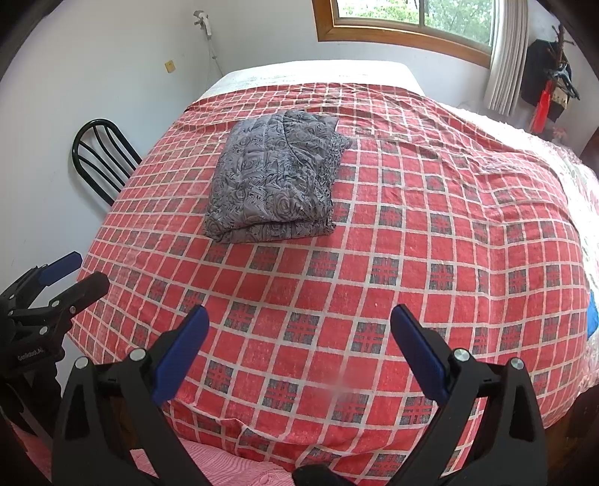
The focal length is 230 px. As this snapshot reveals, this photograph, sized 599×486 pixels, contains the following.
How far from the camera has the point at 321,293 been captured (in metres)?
0.327

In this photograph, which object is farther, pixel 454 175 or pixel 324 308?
pixel 454 175

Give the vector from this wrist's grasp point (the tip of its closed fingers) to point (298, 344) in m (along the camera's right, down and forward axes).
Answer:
(-0.003, 0.098, 0.164)

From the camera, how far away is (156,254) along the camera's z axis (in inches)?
16.06

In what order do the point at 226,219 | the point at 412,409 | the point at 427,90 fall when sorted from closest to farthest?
the point at 412,409
the point at 226,219
the point at 427,90

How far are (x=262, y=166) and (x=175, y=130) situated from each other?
0.605m

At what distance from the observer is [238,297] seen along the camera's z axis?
339mm

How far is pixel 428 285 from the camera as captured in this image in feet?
1.010

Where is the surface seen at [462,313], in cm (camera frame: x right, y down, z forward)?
(24.7, 10.1, 27.4)

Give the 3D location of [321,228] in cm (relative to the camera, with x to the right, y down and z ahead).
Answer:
(3.4, -2.8, 35.4)

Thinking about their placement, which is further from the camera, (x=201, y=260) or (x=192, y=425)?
(x=201, y=260)

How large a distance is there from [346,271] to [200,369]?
0.269 metres

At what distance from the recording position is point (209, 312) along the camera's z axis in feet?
1.087

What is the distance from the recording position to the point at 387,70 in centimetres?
77.5

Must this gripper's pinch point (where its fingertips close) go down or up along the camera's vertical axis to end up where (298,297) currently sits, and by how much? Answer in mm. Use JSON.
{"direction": "down", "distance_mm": 38}

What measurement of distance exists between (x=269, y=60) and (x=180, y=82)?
2.595 feet

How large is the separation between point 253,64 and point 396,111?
1.735m

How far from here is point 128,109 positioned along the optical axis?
990mm

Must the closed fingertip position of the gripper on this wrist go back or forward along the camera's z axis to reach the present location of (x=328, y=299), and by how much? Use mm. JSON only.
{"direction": "forward", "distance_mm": 191}

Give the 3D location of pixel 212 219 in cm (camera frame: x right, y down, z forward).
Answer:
(-13.7, -4.3, 34.6)

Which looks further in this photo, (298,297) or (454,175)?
(454,175)

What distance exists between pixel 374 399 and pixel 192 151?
0.705 m

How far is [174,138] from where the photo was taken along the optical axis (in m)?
0.650

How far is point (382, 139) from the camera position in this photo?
19.17 inches

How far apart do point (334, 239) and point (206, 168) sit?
375 mm

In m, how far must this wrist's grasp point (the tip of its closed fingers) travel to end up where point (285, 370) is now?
0.199

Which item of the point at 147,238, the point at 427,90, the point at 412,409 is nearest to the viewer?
the point at 412,409
